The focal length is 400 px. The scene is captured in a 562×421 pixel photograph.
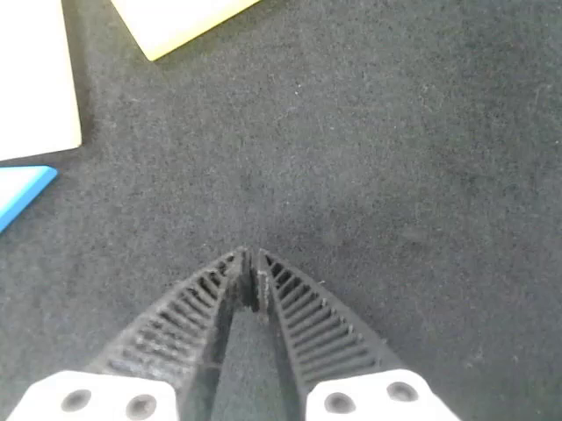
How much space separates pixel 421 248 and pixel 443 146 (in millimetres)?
37

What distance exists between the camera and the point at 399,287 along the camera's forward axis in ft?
0.448

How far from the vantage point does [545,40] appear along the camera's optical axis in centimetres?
14.3

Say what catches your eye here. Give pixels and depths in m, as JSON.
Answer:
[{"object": "blue triangle", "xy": [22, 194], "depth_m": 0.132}, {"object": "yellow triangle", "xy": [176, 21], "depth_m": 0.141}]

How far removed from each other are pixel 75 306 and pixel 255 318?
0.199ft

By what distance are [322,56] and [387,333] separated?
99 millimetres

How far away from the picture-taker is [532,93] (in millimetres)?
142

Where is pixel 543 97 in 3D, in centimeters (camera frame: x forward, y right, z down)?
(14.2, 9.5, -3.8)

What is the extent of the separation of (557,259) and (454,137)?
0.180 ft

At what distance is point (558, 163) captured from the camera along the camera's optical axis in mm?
140

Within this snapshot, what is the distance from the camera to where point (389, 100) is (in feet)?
0.461

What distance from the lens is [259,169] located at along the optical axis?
0.454 ft

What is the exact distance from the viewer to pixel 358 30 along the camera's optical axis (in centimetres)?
14.2

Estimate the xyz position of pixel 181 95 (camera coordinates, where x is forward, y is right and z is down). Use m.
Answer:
(0.139, -0.033, -0.038)

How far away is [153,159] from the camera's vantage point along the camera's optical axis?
138mm
